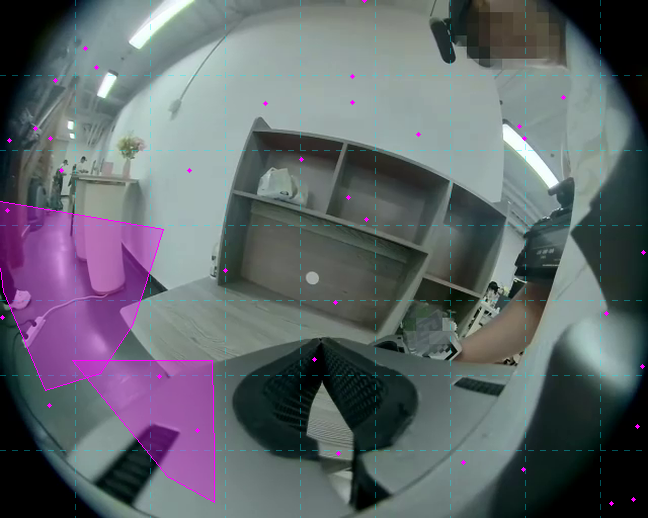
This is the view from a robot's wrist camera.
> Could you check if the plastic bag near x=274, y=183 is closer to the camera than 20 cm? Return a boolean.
False
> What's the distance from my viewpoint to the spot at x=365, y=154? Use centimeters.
38.5 cm.
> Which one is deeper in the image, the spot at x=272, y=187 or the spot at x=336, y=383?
The spot at x=272, y=187.
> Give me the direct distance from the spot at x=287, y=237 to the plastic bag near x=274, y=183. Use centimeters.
21.1 cm.
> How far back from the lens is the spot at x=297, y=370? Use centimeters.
7.0 cm.
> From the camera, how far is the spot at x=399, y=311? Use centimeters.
43.7 cm.
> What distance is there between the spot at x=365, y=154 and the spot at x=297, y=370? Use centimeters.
49.9 cm.
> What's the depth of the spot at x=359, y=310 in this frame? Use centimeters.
57.0 cm.
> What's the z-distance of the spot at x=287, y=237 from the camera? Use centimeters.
56.1 cm.
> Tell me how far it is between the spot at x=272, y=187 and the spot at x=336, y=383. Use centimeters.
45.3 cm.
